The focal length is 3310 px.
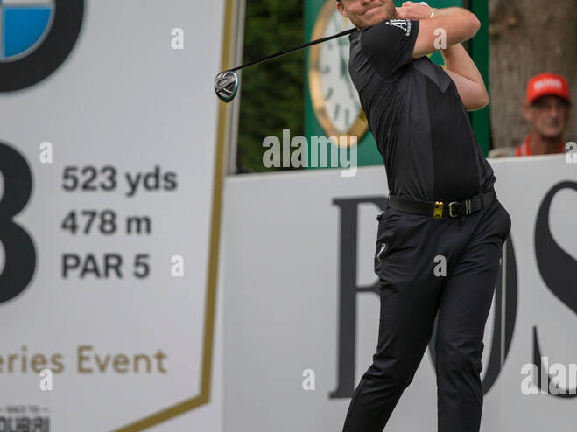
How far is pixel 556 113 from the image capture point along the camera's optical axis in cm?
1625

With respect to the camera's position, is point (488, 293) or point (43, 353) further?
point (43, 353)

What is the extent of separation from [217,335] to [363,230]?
1.22 meters

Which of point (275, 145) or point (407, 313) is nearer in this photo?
point (407, 313)

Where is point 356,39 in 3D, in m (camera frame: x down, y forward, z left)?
(-0.58, 10.92, -0.22)

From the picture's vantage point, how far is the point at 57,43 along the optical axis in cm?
1722

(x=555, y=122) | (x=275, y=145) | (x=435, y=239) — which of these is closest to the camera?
(x=435, y=239)

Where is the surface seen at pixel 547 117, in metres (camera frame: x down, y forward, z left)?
(-0.48, 16.27, -1.27)

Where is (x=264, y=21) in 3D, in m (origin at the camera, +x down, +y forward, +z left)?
(-1.23, 20.98, 0.15)

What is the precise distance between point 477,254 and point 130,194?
21.6ft

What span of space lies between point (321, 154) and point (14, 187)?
1.79 metres

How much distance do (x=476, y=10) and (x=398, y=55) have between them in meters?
5.80

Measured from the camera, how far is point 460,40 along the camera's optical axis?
10493 millimetres

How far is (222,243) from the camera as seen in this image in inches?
664

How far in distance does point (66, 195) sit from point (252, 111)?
4298 mm

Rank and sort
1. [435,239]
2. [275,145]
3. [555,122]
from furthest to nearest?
[275,145], [555,122], [435,239]

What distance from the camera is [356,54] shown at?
10714mm

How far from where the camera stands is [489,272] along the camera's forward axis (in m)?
10.6

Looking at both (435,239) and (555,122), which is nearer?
(435,239)

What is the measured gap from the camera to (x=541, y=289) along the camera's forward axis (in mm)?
14644

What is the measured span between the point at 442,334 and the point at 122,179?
6.70 metres

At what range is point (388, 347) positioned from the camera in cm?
1066

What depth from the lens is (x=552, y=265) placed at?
14620 mm
